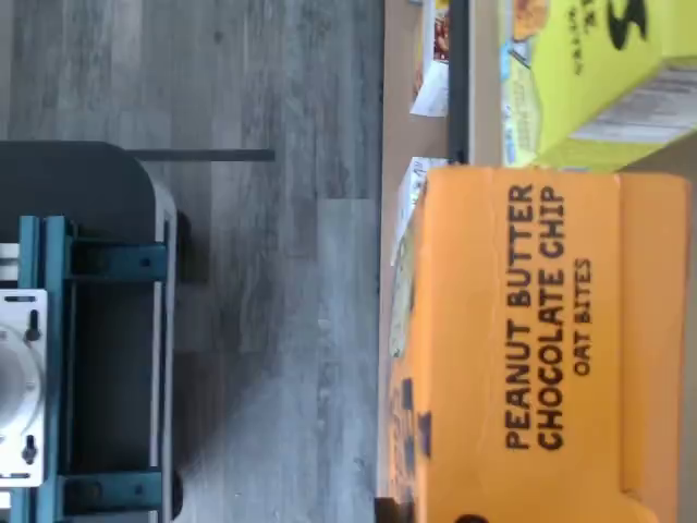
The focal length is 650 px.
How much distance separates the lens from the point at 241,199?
106.7 centimetres

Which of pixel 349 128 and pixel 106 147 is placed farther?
pixel 349 128

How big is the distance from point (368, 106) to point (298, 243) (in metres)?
0.26

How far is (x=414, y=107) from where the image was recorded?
0.98 metres

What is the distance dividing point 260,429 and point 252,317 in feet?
0.58

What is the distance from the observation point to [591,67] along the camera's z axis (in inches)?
9.47

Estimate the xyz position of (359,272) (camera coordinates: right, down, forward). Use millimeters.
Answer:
(3, -1, 1064)

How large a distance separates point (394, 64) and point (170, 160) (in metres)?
0.39

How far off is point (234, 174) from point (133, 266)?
1.333ft

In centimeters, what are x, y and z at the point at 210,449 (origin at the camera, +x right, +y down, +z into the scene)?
(-22.8, 27.3, 102.4)

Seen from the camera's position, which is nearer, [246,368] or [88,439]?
[88,439]

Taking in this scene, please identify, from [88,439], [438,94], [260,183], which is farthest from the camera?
[260,183]

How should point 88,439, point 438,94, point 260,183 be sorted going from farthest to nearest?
point 260,183 → point 438,94 → point 88,439

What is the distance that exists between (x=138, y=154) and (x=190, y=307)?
26.3 centimetres

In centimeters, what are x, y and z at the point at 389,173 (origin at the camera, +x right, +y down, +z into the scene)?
(4.8, -15.2, 100.4)

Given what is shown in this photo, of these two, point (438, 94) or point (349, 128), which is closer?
point (438, 94)

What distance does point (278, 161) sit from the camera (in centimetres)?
107.6

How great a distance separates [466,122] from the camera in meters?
0.36

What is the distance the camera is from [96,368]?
70.8 cm

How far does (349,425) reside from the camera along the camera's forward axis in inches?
40.83

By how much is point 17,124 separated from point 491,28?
957mm

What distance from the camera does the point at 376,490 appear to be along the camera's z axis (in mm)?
1030

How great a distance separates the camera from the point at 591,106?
0.796 ft
